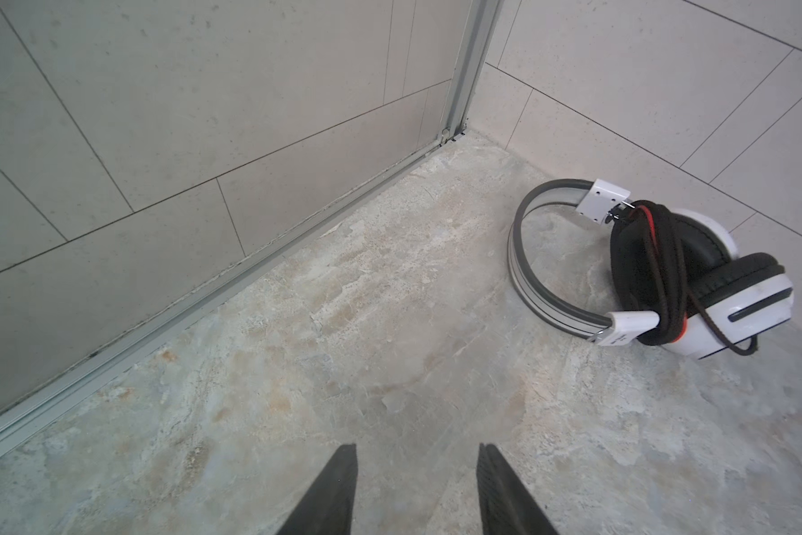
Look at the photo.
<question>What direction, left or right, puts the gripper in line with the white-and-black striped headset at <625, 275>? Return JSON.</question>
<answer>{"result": "right"}</answer>
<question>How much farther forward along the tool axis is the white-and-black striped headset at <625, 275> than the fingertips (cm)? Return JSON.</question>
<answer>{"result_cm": 21.6}</answer>
